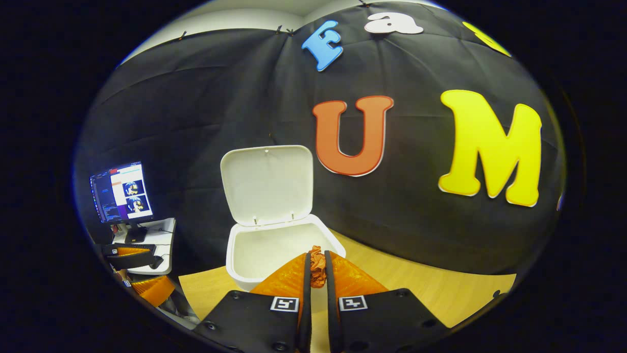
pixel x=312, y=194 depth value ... 0.41 m
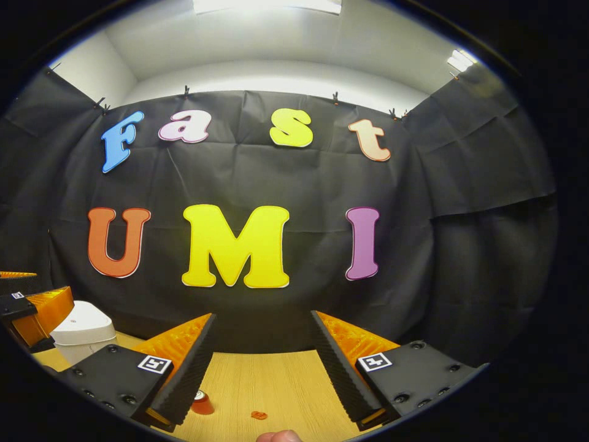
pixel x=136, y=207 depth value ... 0.54 m
